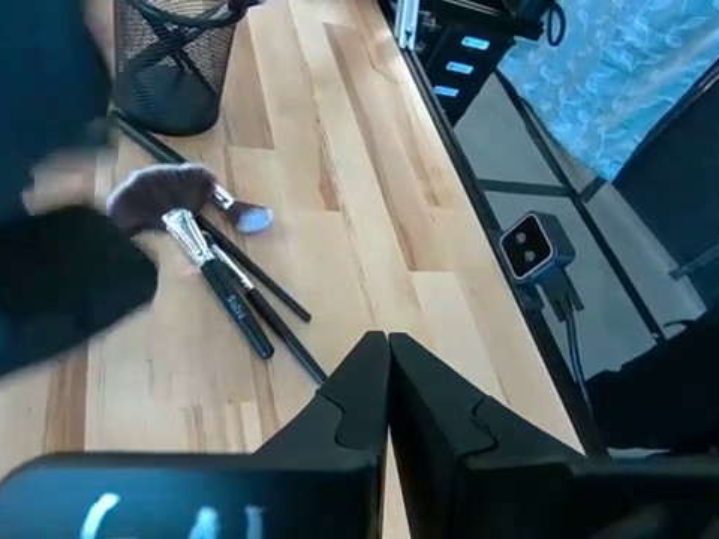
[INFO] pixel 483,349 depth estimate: 37 cm
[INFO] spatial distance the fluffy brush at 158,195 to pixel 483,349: 26 cm
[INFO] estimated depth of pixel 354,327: 33 cm
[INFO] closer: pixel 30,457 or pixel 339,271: pixel 30,457
